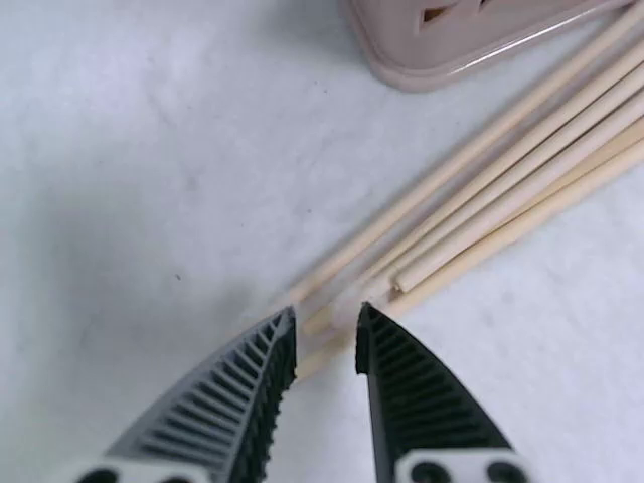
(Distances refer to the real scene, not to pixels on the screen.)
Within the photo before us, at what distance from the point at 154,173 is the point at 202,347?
2.61 inches

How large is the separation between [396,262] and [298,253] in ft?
0.110

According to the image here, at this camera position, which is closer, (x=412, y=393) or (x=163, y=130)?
(x=412, y=393)

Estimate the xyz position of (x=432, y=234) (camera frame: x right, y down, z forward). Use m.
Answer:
(0.036, -0.002, 0.149)

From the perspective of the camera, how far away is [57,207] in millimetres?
171

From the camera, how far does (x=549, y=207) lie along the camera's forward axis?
146 millimetres

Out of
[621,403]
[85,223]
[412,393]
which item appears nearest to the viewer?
[412,393]

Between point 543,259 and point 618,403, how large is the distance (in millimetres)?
47

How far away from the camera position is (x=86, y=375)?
15.8 centimetres

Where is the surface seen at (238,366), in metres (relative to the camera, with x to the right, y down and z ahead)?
(-0.020, 0.029, 0.107)

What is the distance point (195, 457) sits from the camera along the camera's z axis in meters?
0.080

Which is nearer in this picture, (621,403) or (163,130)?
(621,403)

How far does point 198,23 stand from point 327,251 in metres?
0.103

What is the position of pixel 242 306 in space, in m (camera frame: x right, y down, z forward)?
(-0.027, 0.022, 0.155)

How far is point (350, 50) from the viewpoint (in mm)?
166

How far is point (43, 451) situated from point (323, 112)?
0.500 feet

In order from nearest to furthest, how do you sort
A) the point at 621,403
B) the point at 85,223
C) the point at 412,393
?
the point at 412,393 → the point at 621,403 → the point at 85,223

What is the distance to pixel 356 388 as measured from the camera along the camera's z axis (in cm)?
14.5

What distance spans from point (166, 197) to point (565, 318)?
0.140 meters

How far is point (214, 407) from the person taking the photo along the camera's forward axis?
0.303 ft

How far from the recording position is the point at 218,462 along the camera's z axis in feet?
0.263

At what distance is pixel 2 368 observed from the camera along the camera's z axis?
6.41 inches

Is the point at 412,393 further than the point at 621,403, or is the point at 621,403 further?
the point at 621,403
